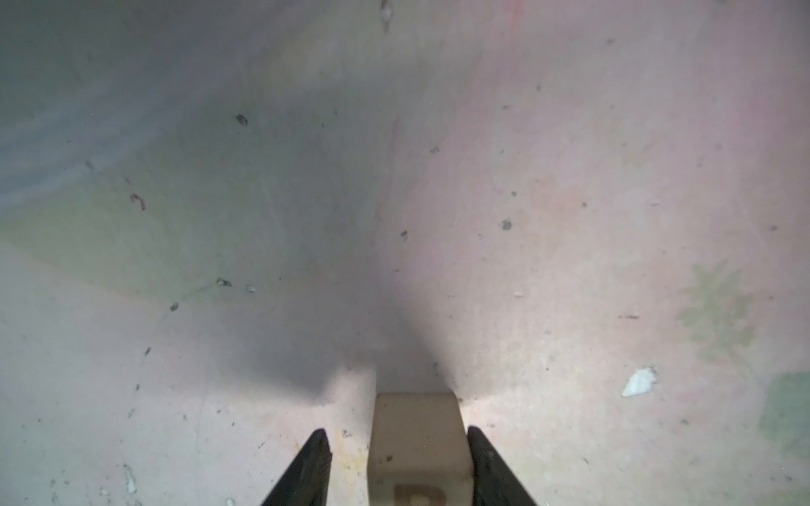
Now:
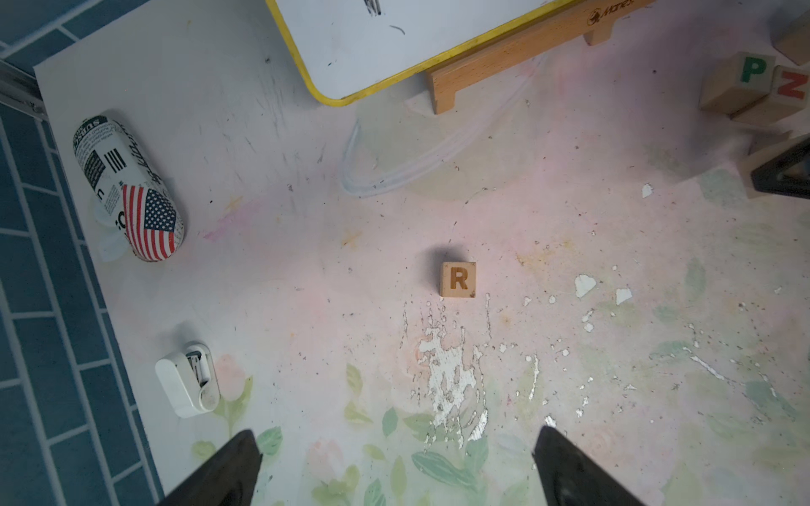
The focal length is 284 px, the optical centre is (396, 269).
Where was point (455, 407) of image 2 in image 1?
out of view
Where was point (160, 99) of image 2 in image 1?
out of view
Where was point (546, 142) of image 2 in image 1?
[419, 187]
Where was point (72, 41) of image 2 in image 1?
out of view
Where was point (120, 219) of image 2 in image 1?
out of view
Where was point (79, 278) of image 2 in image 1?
out of view
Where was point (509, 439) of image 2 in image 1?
out of view
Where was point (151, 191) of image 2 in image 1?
out of view
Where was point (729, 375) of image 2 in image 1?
out of view
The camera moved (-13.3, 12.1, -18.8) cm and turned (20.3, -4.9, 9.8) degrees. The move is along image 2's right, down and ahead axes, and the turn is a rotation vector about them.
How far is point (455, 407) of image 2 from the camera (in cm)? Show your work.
Same point in image 1: out of view, so can't triangulate
Estimated depth ≈ 27.7 cm
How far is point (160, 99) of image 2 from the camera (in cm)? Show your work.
Same point in image 1: out of view, so can't triangulate
Estimated depth ≈ 31.9 cm
